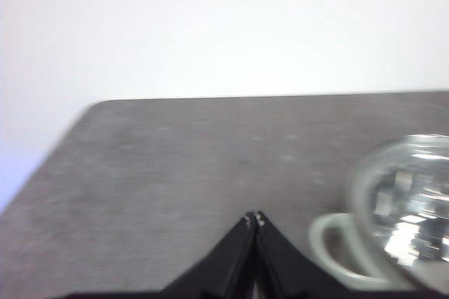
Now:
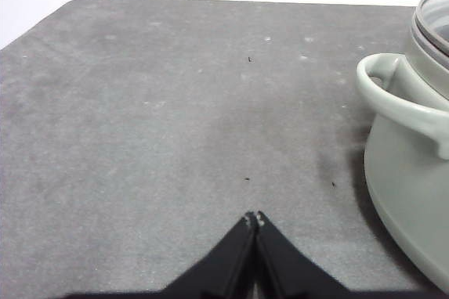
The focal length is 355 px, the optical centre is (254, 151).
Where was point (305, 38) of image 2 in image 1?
[288, 136]
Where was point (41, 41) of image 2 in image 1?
[71, 154]
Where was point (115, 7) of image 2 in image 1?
[128, 111]
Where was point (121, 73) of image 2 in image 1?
[138, 185]
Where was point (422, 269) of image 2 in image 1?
out of view
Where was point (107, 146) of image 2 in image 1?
[131, 261]
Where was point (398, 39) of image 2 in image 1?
[366, 133]
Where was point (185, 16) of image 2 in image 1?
[187, 117]
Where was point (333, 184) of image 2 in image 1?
hidden
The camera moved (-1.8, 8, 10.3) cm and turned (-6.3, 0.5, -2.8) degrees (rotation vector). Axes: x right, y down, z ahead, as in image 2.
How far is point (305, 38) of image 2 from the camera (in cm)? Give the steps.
In image 1: (288, 136)
Lens distortion: small
With the camera's turn undone = (288, 136) rotated by (6.3, -0.5, 2.8) degrees = (287, 98)
Parallax in y = 98 - 38 = 60 px
Pixels from centre = 98 - 151 = -53 px
Depth = (focal length * move down - pixels from centre * move ahead) / parallax = (355 * 8 - (-53) * 10.3) / 60 = (2840 - (-545.9)) / 60 = 3385.9 / 60 = 56.4 cm
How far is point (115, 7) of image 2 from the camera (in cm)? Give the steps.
In image 1: (128, 111)
Lens distortion: small
With the camera's turn undone = (128, 111) rotated by (6.3, -0.5, 2.8) degrees = (125, 64)
Parallax in y = 64 - 7 = 57 px
Pixels from centre = 64 - 151 = -87 px
Depth = (focal length * move down - pixels from centre * move ahead) / parallax = (355 * 8 - (-87) * 10.3) / 57 = (2840 - (-896.1)) / 57 = 3736.1 / 57 = 65.5 cm
